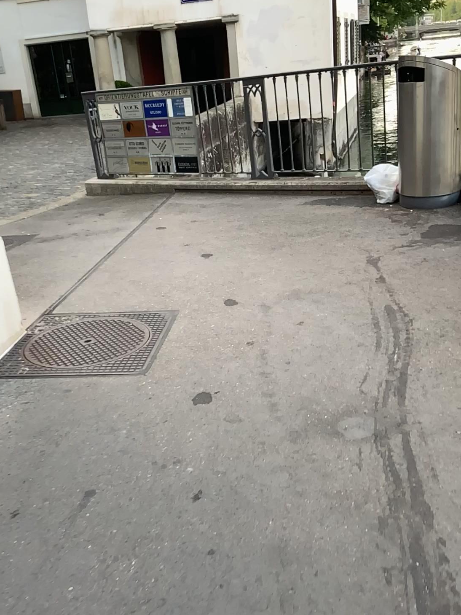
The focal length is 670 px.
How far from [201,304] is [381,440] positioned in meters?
1.75

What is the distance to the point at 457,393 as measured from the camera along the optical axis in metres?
2.69

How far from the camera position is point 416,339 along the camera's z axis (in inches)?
125

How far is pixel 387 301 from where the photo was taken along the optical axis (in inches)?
145

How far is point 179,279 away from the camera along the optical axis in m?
4.42

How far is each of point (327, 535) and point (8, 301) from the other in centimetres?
228

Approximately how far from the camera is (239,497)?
7.26 feet

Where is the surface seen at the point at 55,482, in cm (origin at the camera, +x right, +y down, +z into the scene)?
(-62, 62, 238)

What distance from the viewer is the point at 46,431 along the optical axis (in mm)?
2729

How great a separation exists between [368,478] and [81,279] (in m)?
2.89

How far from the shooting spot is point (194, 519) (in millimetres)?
2128

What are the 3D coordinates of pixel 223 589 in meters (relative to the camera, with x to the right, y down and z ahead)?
(-0.02, 0.78, 1.84)

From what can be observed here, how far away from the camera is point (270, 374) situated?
9.91 feet

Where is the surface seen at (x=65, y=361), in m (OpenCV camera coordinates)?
(-0.83, 0.27, 3.38)

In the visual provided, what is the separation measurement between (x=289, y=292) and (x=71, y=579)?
2.40 meters

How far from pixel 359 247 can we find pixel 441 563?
10.2ft

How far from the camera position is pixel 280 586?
1831 mm
